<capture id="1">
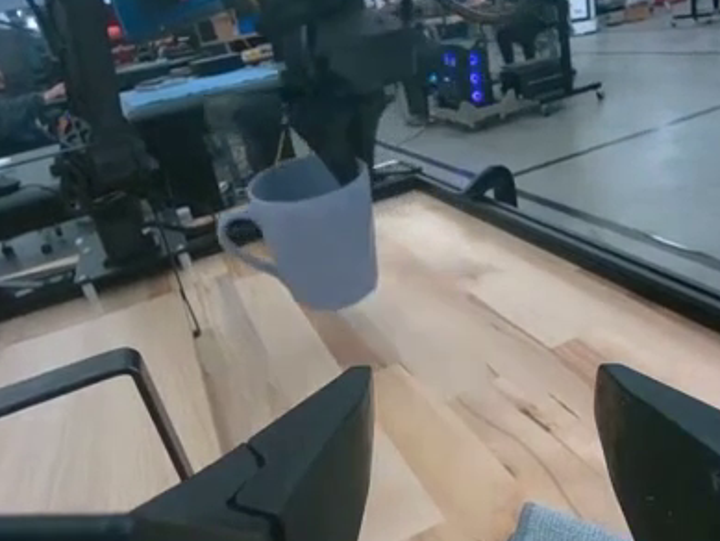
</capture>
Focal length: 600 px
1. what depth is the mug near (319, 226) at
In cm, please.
Depth: 43.5 centimeters.
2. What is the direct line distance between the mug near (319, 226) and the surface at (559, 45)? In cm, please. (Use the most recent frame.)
roughly 511.7 centimeters
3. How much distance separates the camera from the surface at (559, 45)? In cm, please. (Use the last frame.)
It's 489.2 centimeters away.
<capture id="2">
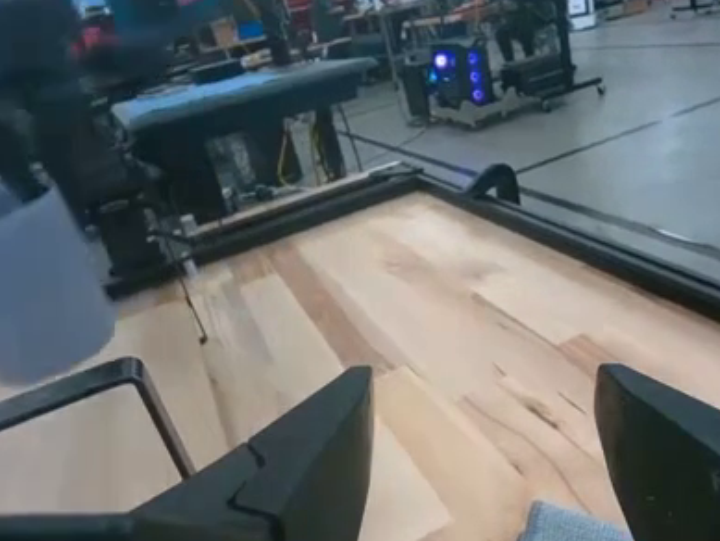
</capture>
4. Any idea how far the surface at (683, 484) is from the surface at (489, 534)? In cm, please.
About 24.2 centimeters apart.
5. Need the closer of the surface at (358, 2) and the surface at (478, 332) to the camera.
The surface at (478, 332) is closer.
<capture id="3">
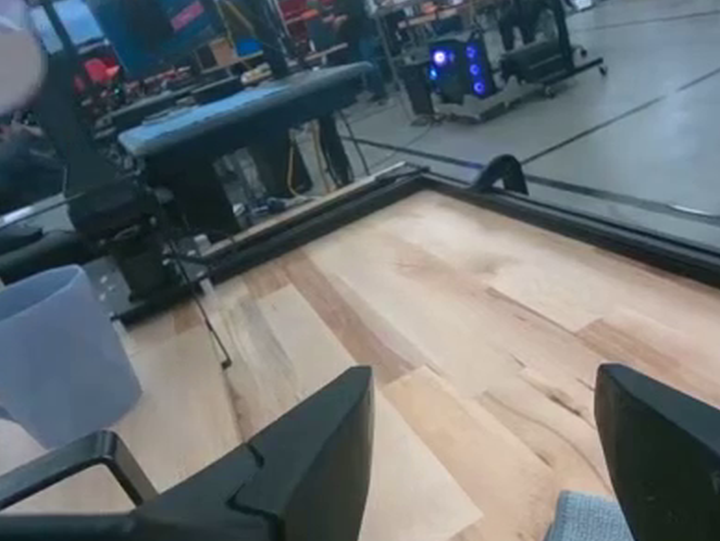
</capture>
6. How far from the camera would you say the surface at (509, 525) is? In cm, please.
The depth is 29.0 centimeters.
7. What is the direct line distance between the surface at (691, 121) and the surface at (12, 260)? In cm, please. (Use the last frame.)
Roughly 356.7 centimeters in a straight line.
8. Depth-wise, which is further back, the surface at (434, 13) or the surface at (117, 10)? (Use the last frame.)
The more distant is the surface at (434, 13).
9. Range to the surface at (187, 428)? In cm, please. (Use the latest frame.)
It's 48.1 centimeters away.
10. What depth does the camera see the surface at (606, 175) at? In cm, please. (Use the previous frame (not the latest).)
I'd estimate 335.8 centimeters.
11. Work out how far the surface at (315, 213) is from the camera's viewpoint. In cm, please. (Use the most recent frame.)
83.1 centimeters from the camera.
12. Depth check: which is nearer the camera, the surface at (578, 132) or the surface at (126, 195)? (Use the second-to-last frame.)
The surface at (126, 195) is closest.
